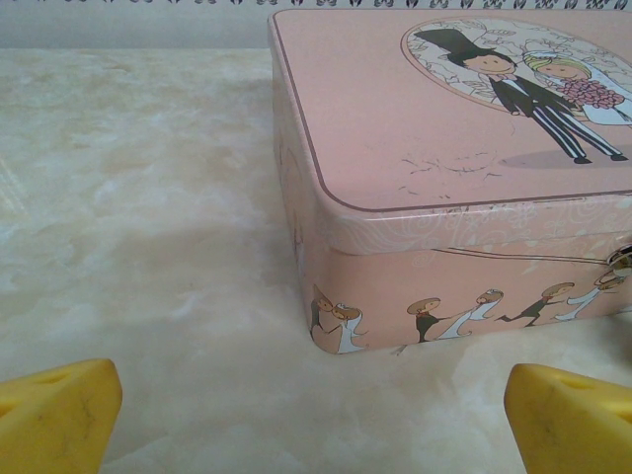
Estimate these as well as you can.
What's the distance from my viewpoint to point x=180, y=387 (cm)?
15.8 cm

What's the depth of point x=166, y=144 in this frame (cm)?
27.3 cm

Depth estimate for point x=613, y=75, please. I need it in cm.
18.2 cm

Using depth, how far is point x=180, y=387 from point x=239, y=24 (cm)?
36.5 cm

If I'm looking through this camera, how far away is point x=258, y=326 (cm)?
17.9 cm

